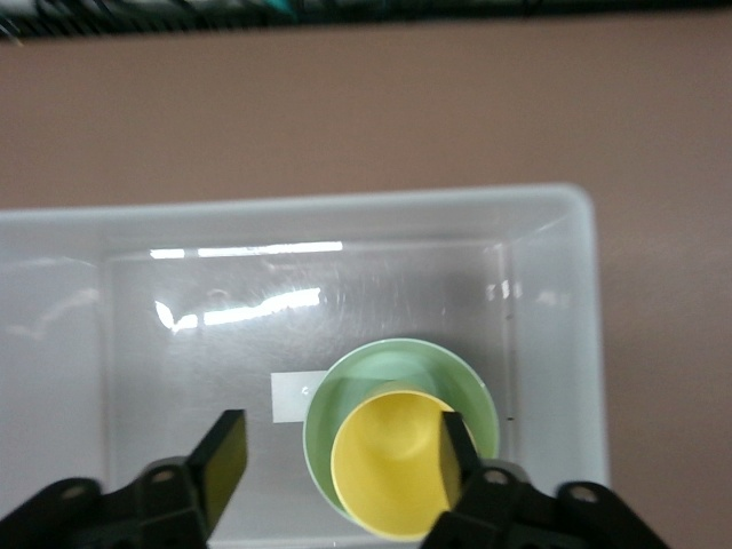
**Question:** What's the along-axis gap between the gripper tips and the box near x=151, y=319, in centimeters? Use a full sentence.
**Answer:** Only counting the approach direction, the box near x=151, y=319 is forward of the fingertip plane by 16.0 cm.

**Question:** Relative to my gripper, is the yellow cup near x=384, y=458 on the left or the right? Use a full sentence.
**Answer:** With respect to the fingers, the yellow cup near x=384, y=458 is located on the right.

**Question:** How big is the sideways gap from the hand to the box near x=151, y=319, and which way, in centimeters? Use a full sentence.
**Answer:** In the left-right direction, the box near x=151, y=319 is displaced from the claw by 14.9 cm left.

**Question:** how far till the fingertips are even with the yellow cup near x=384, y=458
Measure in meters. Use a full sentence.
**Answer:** Along where the gripper points, the separation between its tips and the yellow cup near x=384, y=458 is 0.131 m.

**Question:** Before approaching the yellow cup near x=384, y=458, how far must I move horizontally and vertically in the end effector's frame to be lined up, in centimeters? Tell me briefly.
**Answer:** The gripper should go 2.0 cm right and 7.1 cm down.

